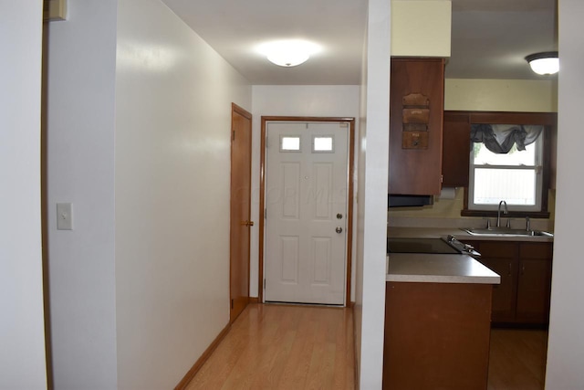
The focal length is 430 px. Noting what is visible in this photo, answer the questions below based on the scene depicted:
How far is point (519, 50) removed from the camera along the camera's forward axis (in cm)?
350

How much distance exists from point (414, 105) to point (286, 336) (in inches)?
95.6

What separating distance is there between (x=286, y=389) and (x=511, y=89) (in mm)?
3826

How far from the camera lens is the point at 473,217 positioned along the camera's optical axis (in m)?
4.75

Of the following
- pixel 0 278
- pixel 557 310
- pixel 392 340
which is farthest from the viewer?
pixel 392 340

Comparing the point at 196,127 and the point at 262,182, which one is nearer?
the point at 196,127

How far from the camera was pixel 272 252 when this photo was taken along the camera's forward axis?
491 cm

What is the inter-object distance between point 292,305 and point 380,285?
2714 millimetres

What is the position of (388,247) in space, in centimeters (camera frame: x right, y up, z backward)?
(74, -40, -332)

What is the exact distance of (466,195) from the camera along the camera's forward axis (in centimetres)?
475

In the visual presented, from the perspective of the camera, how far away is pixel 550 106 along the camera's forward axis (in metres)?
4.66

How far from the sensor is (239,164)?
14.3 feet

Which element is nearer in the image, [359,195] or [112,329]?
[112,329]

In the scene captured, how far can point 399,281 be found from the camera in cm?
246

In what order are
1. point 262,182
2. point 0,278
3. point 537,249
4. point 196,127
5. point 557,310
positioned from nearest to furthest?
point 0,278, point 557,310, point 196,127, point 537,249, point 262,182

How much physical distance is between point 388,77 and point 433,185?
0.70 meters

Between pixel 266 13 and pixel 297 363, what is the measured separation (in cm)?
253

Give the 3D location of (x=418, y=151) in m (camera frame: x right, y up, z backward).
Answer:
(0.73, 0.25, -2.51)

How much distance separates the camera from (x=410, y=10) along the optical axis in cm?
242

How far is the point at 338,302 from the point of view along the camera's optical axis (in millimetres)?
4855

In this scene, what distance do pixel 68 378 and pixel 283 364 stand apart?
1.65 metres

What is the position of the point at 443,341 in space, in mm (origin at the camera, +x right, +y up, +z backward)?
(862, -833, -2482)

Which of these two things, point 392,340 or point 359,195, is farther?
point 359,195
